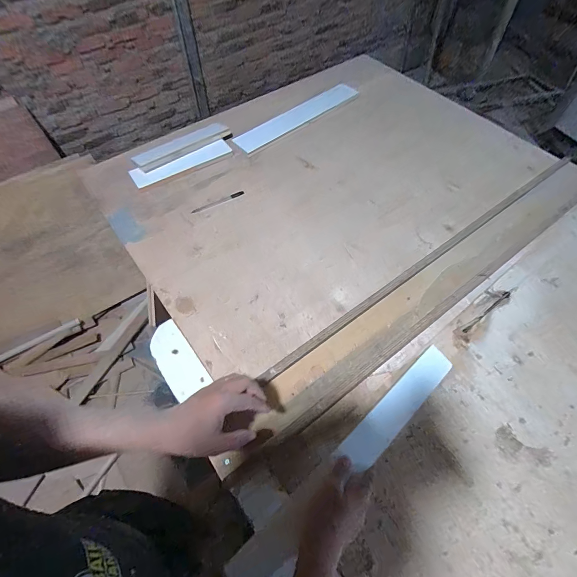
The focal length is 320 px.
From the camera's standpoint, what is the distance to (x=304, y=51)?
7.630 feet

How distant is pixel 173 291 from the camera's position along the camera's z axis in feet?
2.47

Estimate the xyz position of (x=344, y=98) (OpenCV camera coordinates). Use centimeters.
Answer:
(20.7, -70.2, 116.3)

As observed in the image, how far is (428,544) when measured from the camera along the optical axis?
0.51 meters

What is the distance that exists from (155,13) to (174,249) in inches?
60.27

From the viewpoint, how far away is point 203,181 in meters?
0.95

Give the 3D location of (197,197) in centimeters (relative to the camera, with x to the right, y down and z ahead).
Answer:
(-26.3, -26.3, 91.0)

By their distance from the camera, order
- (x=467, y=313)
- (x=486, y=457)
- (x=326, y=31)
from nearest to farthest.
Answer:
(x=486, y=457) < (x=467, y=313) < (x=326, y=31)

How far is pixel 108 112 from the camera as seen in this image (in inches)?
68.45

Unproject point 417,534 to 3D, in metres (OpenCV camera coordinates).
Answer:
(0.208, 0.398, 0.510)

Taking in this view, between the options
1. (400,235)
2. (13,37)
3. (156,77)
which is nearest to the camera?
(400,235)

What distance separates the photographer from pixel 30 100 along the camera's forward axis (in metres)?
1.46

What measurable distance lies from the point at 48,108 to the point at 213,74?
0.99 meters

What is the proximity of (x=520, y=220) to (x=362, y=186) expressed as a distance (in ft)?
1.42

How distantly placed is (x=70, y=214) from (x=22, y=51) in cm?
69.7

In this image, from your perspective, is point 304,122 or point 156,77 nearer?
point 304,122

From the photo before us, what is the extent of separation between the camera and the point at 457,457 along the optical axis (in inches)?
22.36

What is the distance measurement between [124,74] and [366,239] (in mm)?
1754

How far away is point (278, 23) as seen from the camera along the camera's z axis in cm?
206.5

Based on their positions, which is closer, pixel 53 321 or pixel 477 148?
pixel 477 148

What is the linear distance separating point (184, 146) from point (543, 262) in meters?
1.06

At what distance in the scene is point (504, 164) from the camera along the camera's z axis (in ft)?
3.16

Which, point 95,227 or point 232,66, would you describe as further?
point 232,66
